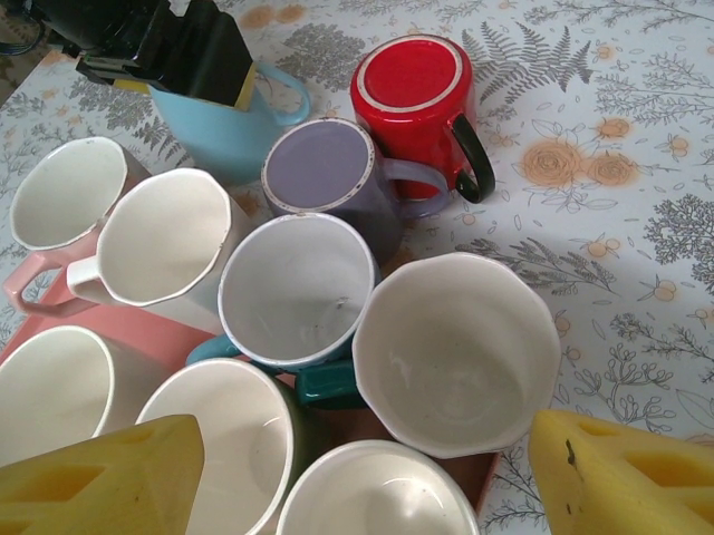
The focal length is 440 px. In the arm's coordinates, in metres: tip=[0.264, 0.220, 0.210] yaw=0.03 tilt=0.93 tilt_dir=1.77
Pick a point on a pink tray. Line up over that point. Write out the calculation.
Pink tray: at (167, 340)
Going straight down, the gripper lands at: (413, 456)
Offset right in the picture ≈ -0.196 m
Offset up in the picture ≈ 0.094 m
Picture right, in the arm's axes = (cos(yaw), sin(yaw)) = (cos(0.03), sin(0.03)) = (1.000, 0.030)
Picture up, in the arm's axes = (-sin(yaw), cos(yaw)) = (-0.030, 1.000)
Move = offset right × picture right + offset up × picture up = -0.196 × (1.000, 0.030) + 0.094 × (-0.030, 1.000) = (-0.199, 0.088) m
New position = tip + move = (0.264, 0.220) + (-0.199, 0.088) = (0.065, 0.308) m
Distance to move = √((-0.199)² + 0.088²) = 0.218 m
Lined up before the move (within 0.02 m)? 0.218 ≥ 0.02, so no
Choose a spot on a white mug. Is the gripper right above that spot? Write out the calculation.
White mug: at (170, 236)
Going straight down, the gripper lands at: (413, 456)
Offset right in the picture ≈ -0.149 m
Offset up in the picture ≈ 0.135 m
Picture right, in the arm's axes = (cos(yaw), sin(yaw)) = (cos(0.03), sin(0.03)) = (1.000, 0.030)
Picture up, in the arm's axes = (-sin(yaw), cos(yaw)) = (-0.030, 1.000)
Move = offset right × picture right + offset up × picture up = -0.149 × (1.000, 0.030) + 0.135 × (-0.030, 1.000) = (-0.153, 0.131) m
New position = tip + move = (0.264, 0.220) + (-0.153, 0.131) = (0.111, 0.351) m
Distance to move = √((-0.153)² + 0.131²) = 0.201 m
Lined up (within 0.02 m)? 0.201 ≥ 0.02, so no
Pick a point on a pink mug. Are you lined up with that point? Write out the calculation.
Pink mug: at (63, 203)
Going straight down, the gripper lands at: (413, 456)
Offset right in the picture ≈ -0.228 m
Offset up in the picture ≈ 0.165 m
Picture right, in the arm's axes = (cos(yaw), sin(yaw)) = (cos(0.03), sin(0.03)) = (1.000, 0.030)
Picture up, in the arm's axes = (-sin(yaw), cos(yaw)) = (-0.030, 1.000)
Move = offset right × picture right + offset up × picture up = -0.228 × (1.000, 0.030) + 0.165 × (-0.030, 1.000) = (-0.233, 0.158) m
New position = tip + move = (0.264, 0.220) + (-0.233, 0.158) = (0.031, 0.378) m
Distance to move = √((-0.233)² + 0.158²) = 0.282 m
Lined up (within 0.02 m)? 0.282 ≥ 0.02, so no
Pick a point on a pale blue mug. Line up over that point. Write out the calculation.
Pale blue mug: at (229, 142)
Going straight down, the gripper lands at: (413, 456)
Offset right in the picture ≈ -0.136 m
Offset up in the picture ≈ 0.235 m
Picture right, in the arm's axes = (cos(yaw), sin(yaw)) = (cos(0.03), sin(0.03)) = (1.000, 0.030)
Picture up, in the arm's axes = (-sin(yaw), cos(yaw)) = (-0.030, 1.000)
Move = offset right × picture right + offset up × picture up = -0.136 × (1.000, 0.030) + 0.235 × (-0.030, 1.000) = (-0.143, 0.231) m
New position = tip + move = (0.264, 0.220) + (-0.143, 0.231) = (0.121, 0.451) m
Distance to move = √((-0.143)² + 0.231²) = 0.272 m
Lined up before the move (within 0.02 m)? 0.272 ≥ 0.02, so no
